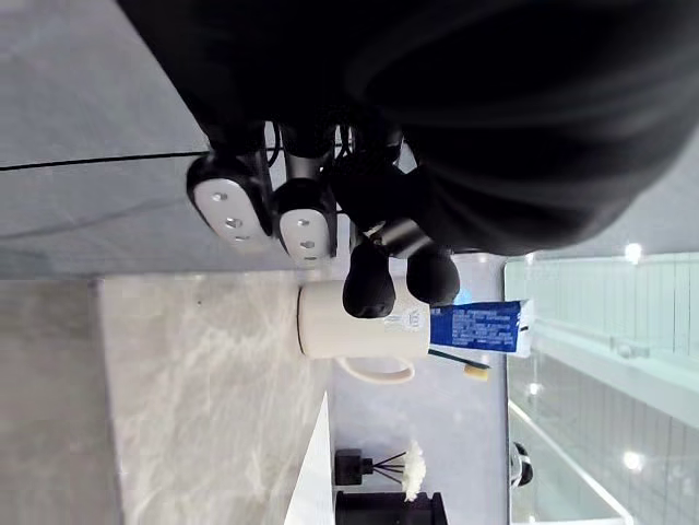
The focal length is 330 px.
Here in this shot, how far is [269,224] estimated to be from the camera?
10.7 centimetres

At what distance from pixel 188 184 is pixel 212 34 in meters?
0.042

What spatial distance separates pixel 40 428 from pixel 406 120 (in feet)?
0.367

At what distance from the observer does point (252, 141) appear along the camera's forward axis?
3.42 inches

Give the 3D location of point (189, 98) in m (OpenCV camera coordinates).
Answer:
(-0.036, -0.037, 0.069)

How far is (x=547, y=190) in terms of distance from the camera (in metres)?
0.060

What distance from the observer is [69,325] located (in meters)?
0.079

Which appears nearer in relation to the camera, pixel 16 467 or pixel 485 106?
pixel 485 106

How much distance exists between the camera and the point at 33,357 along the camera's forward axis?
0.258 ft

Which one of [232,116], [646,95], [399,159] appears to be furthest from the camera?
[399,159]

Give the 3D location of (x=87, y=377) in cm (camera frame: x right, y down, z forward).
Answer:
(-6.7, 2.5, 8.0)

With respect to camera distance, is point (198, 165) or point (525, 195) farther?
point (198, 165)

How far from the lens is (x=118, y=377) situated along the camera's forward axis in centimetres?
8.3

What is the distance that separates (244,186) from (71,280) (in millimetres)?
47

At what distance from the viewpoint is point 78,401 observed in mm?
80

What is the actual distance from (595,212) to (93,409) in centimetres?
12.1

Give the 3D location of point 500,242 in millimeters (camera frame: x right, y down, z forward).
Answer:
(31, -8, 74)

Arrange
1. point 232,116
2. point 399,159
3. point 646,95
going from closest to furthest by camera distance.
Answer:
1. point 646,95
2. point 232,116
3. point 399,159

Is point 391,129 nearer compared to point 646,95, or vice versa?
point 646,95

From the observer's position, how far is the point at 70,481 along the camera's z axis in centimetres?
8.1

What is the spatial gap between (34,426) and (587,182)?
5.28 inches

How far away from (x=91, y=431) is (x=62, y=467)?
0.040ft

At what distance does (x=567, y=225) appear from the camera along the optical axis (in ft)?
0.215
